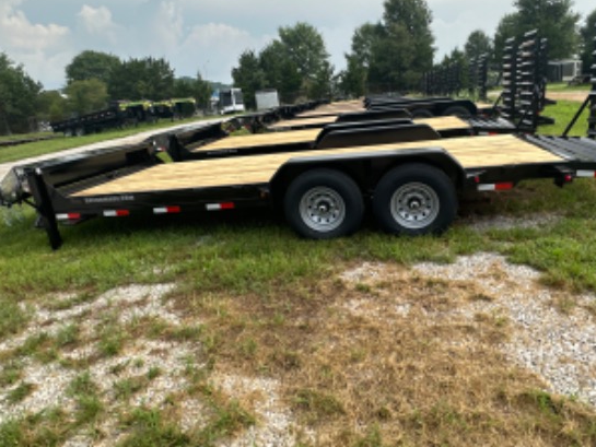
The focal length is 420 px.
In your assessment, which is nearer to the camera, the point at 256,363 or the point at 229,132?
the point at 256,363

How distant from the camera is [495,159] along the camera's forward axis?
4421 millimetres

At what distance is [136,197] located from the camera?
16.1 feet

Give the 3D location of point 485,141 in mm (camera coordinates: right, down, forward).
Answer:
(2693, -1182, 5762)

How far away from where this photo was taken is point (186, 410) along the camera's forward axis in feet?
7.76

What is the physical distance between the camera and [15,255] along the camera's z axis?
553 centimetres

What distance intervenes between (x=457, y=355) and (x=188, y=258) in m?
2.98

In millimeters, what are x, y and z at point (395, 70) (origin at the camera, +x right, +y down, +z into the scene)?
(11129, -17305, 46119)

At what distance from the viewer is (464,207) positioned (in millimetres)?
5078

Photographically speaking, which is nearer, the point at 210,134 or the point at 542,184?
the point at 542,184

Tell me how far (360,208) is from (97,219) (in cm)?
440

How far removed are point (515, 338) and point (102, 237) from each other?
502 cm

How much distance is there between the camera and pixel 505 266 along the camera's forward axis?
3.47m

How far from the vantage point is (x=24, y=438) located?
2357 millimetres

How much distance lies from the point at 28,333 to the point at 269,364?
6.86ft

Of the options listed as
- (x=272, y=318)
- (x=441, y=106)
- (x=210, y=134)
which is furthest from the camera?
(x=441, y=106)

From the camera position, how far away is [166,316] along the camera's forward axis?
342cm

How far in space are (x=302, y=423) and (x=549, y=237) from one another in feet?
9.97

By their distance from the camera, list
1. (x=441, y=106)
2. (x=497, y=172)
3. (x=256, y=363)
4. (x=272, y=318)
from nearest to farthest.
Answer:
(x=256, y=363) → (x=272, y=318) → (x=497, y=172) → (x=441, y=106)

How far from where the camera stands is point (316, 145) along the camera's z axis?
624cm

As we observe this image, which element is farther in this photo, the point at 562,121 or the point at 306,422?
the point at 562,121

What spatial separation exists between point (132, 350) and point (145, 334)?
0.16 meters

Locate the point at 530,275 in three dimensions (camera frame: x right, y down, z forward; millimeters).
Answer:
(1888, 419, 3242)
